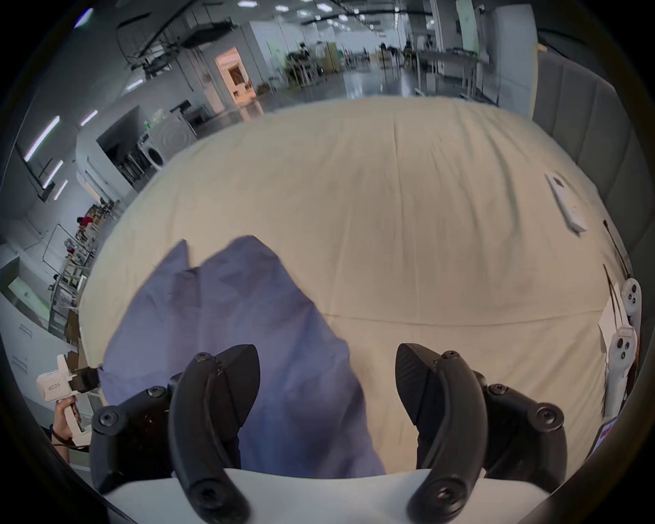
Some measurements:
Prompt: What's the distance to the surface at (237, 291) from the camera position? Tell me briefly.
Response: Close to 19.9 cm.

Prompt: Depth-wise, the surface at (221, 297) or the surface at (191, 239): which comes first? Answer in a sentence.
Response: The surface at (221, 297) is closer to the camera.

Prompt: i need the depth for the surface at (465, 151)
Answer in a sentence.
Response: I'd estimate 25.2 cm.

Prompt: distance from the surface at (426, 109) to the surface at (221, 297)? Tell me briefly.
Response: Best guess: 64.3 cm.

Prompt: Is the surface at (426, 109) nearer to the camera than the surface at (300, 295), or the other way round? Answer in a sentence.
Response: The surface at (300, 295) is closer.

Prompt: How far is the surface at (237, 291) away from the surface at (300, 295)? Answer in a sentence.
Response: That's roughly 7.7 cm.

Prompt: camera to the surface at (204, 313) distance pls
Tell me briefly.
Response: Roughly 19.3 cm.

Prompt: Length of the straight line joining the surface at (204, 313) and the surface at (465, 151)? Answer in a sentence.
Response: I get 47.4 cm.

